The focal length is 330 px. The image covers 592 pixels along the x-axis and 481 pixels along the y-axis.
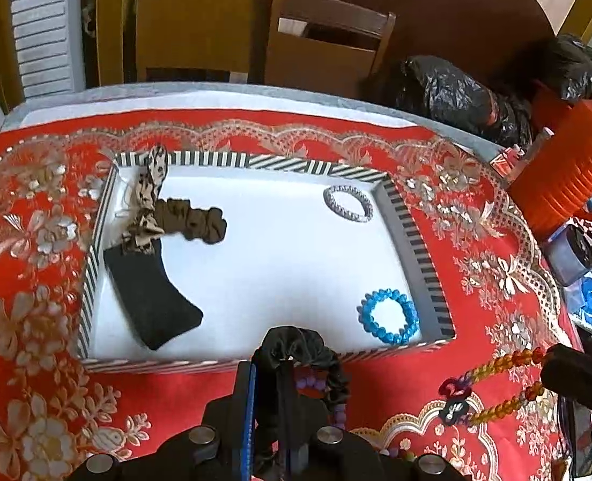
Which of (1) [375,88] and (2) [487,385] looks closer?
(2) [487,385]

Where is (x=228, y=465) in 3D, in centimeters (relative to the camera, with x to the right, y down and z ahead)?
(-1.6, 5.4, 6.5)

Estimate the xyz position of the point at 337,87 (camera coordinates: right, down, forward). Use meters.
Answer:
(0.135, -0.479, 0.944)

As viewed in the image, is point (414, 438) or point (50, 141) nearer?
point (414, 438)

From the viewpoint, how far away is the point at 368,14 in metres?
0.781

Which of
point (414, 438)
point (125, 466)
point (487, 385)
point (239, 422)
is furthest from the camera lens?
point (487, 385)

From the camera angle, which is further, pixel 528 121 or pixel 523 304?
pixel 528 121

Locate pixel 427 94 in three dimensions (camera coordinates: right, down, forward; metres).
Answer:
(0.356, -0.401, 0.781)

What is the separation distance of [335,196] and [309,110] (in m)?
0.220

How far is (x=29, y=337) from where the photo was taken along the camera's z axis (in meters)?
0.204

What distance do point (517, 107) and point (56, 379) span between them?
1.362 meters

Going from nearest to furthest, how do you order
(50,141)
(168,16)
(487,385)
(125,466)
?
(125,466) → (487,385) → (50,141) → (168,16)

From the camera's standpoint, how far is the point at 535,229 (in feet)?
1.529

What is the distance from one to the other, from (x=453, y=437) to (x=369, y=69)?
0.997 meters

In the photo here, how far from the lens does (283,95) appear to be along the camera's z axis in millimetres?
556

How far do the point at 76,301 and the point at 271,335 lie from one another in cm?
22.2

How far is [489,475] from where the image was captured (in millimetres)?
238

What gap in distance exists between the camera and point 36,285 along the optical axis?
0.768 feet

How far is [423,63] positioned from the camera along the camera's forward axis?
780 mm

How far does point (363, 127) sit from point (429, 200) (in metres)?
0.179

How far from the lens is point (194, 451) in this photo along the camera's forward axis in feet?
0.215

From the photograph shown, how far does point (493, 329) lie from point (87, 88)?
135.9cm

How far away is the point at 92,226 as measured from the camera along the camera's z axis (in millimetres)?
290
